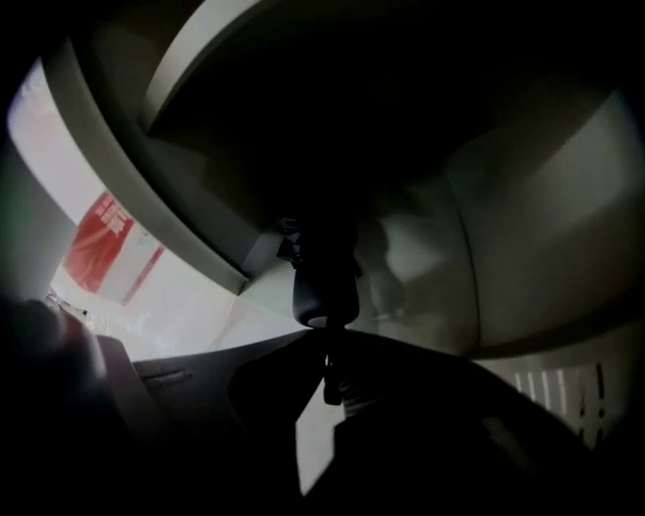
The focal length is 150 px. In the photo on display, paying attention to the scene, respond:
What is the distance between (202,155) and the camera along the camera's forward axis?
0.120 m

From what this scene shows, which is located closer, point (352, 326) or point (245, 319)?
point (352, 326)

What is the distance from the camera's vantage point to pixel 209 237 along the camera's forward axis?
15.0 centimetres

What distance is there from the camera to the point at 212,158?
132 mm

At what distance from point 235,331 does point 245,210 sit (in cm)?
18.8

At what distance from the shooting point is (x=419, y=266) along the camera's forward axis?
6.10 inches

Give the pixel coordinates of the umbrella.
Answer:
(324, 283)

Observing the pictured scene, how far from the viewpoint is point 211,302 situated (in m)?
0.251

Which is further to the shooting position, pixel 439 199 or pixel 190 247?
pixel 439 199

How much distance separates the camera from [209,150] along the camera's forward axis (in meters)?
0.126

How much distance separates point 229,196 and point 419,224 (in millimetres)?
249

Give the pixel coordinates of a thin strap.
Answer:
(328, 348)

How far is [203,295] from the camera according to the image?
0.875 feet

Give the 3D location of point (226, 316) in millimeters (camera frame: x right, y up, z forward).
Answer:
(-172, -107, 226)

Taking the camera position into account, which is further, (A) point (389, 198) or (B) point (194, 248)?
(A) point (389, 198)

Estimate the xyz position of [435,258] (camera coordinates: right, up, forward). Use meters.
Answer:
(0.128, -0.004, 0.155)

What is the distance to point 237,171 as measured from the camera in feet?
0.547

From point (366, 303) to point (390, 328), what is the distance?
0.110 feet

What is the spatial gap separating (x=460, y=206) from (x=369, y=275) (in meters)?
0.179
